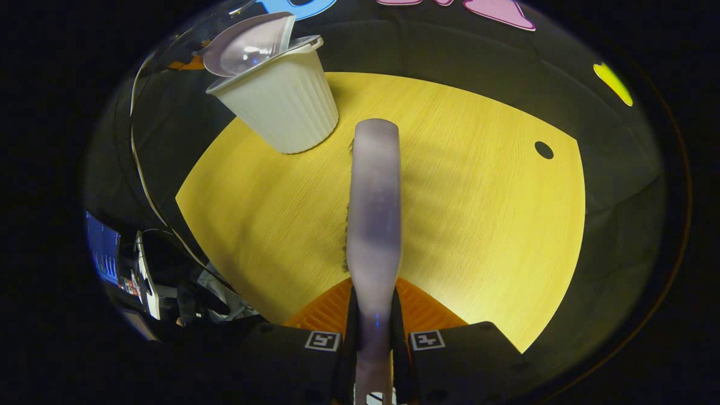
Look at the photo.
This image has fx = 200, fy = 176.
Operator: Please tell me the depth of the point at [235, 191] as seen from the camera.
1. 0.16 m
2. 0.27 m
Robot: 2
Operator: quick check: the point at [496, 299] or the point at [488, 326] closer to cam?
1. the point at [496, 299]
2. the point at [488, 326]
Robot: 2
Operator: Distance from camera to the point at [486, 254]: does it exceed 0.088 m?
1. No
2. Yes
Robot: 2
Operator: What is the distance between the point at [496, 299] and the point at [488, 326], measured point to point?
1. 0.05 m
2. 0.02 m
3. 0.12 m
4. 0.26 m
Robot: 3
Operator: Can you tell me which is farther away, the point at [535, 185] or the point at [394, 309]?
1. the point at [394, 309]
2. the point at [535, 185]
Robot: 2
Operator: Estimate the camera's range to the point at [349, 100].
1. 0.14 m
2. 0.30 m
Robot: 2
Operator: Say how far the point at [235, 191] is from the point at [394, 309].
1. 0.61 m
2. 0.14 m
3. 0.29 m
4. 0.07 m
Robot: 3
Operator: How far would I have to move to get from the point at [349, 100] to the point at [486, 254] in a straight line?
1. 0.33 m
2. 0.49 m
Robot: 1
